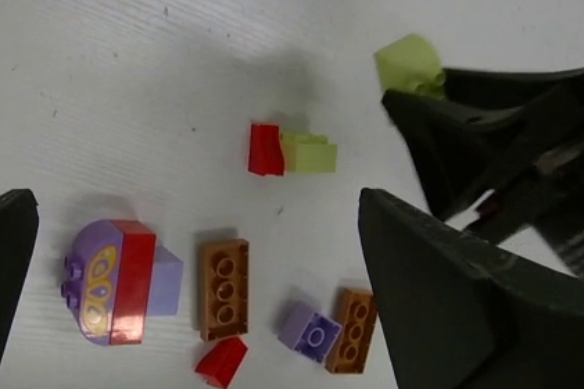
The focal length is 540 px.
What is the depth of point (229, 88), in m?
0.35
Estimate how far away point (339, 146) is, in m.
0.39
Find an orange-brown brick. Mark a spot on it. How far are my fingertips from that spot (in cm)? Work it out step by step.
Where the fingertips would meet: at (193, 200), depth ≈ 14.9 cm
Orange-brown brick: at (357, 307), depth ≈ 40.5 cm
Ahead = object depth - fingertip depth = 40.5 - 14.9 = 25.6 cm
Right of the fingertips ≈ 11.2 cm
Down from the fingertips ≈ 10.8 cm
Total distance = √(ahead² + right² + down²) = √(25.6² + 11.2² + 10.8²) = 30.0 cm
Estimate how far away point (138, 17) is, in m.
0.32
